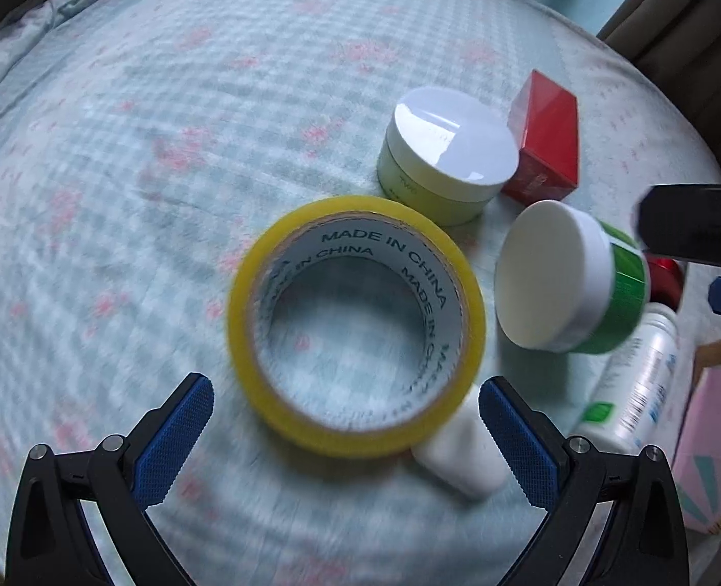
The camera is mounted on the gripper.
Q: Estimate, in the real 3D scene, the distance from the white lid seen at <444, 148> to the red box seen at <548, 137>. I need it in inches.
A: 3.0
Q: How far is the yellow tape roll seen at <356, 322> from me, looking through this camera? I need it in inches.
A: 5.7
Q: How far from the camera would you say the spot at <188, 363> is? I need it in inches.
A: 5.1
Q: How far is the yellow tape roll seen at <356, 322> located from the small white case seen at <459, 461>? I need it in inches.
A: 3.1
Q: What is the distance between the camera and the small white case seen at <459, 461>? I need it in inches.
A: 4.7
